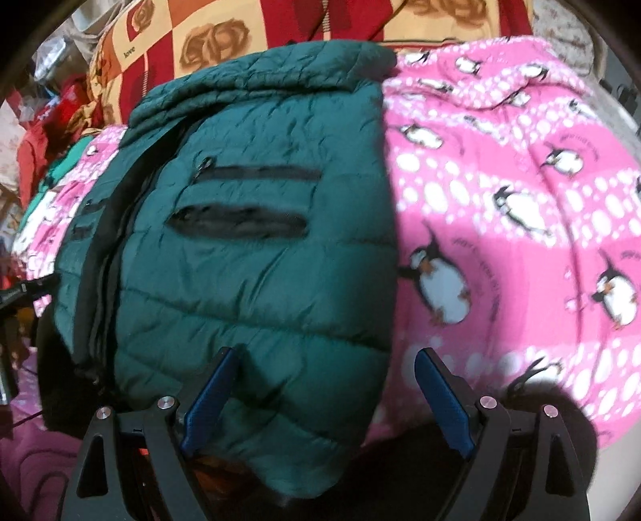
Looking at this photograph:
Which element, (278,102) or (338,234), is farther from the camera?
(278,102)

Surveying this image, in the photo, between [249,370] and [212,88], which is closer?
[249,370]

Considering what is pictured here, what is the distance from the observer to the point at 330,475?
9.1cm

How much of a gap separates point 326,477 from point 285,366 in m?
0.059

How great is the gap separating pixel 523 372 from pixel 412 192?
5.67 inches

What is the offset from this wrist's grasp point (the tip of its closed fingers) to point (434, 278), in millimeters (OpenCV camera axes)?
(66, -40, 8)

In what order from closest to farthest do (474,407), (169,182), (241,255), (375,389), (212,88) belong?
(474,407) < (375,389) < (241,255) < (169,182) < (212,88)

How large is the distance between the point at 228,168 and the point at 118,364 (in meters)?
0.177

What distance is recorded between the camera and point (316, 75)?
0.645ft

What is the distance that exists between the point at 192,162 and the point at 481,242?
0.242 metres

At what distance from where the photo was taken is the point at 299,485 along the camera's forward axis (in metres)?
0.087

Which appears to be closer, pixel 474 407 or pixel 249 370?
pixel 474 407

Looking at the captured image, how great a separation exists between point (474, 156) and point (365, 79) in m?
0.143

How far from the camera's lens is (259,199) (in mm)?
144

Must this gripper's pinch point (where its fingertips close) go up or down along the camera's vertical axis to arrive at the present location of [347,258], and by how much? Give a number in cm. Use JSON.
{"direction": "up", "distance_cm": 4.9}

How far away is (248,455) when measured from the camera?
0.318 ft

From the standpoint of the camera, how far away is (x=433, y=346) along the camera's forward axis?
5.11 inches

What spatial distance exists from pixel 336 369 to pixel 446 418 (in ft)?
0.165

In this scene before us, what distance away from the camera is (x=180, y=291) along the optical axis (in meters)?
0.131

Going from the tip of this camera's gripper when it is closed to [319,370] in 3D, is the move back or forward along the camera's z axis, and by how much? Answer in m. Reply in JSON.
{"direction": "back", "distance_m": 0.027}

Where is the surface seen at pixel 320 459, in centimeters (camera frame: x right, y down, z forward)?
(-0.1, 7.9, 9.1)

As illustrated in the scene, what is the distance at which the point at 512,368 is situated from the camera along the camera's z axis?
115mm

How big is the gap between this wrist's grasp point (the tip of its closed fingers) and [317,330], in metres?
0.027

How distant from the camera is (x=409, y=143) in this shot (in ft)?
0.586

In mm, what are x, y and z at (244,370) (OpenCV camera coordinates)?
(-38, 41, 110)

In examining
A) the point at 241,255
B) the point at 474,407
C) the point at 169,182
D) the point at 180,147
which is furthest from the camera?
the point at 180,147

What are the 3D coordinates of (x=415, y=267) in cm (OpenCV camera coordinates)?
(5.5, -1.0, 14.1)
